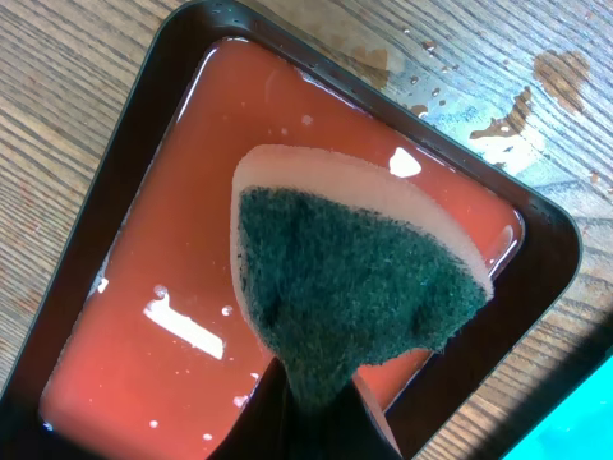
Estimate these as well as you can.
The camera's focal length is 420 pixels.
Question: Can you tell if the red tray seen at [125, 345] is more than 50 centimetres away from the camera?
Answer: no

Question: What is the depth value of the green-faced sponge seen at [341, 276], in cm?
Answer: 7.6 centimetres

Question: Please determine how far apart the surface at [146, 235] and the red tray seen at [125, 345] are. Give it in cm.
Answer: 6.9 centimetres

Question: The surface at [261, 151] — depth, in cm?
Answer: 19.6 centimetres

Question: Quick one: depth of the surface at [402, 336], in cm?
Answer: 7.8 centimetres

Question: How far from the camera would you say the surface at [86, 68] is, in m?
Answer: 0.196 metres

